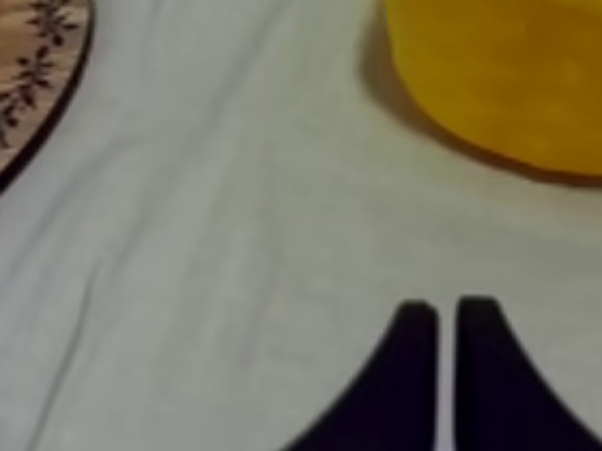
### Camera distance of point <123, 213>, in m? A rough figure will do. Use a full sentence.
In camera coordinates, point <123, 213> has a depth of 0.33 metres.

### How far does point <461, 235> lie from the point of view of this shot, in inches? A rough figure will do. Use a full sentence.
Seen from the camera, point <461, 235> lies at a depth of 13 inches.

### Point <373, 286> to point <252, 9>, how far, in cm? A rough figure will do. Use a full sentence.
Point <252, 9> lies at a distance from point <373, 286> of about 17 centimetres.

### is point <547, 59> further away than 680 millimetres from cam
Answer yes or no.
no

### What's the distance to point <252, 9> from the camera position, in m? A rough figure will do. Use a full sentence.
Point <252, 9> sits 0.40 metres from the camera.

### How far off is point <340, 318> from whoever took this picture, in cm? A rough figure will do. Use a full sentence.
Point <340, 318> lies at roughly 30 centimetres from the camera.

